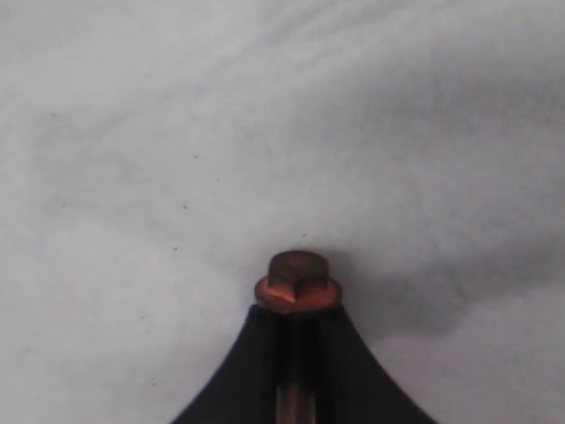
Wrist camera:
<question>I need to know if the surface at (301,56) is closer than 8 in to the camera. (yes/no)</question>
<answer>Yes.</answer>
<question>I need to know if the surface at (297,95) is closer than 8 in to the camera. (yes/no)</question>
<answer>Yes.</answer>
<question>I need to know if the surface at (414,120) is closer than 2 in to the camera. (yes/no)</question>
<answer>No.</answer>
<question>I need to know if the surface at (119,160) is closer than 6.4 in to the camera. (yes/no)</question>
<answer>Yes.</answer>
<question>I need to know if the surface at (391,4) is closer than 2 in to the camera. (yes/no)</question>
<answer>No.</answer>
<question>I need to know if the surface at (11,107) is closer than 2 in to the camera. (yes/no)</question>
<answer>No.</answer>
